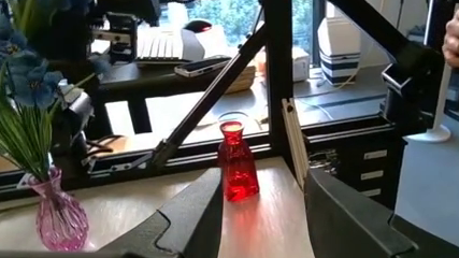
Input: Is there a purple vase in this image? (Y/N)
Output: Y
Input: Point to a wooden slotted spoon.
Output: I can't tell, because I don't see any wooden slotted spoon.
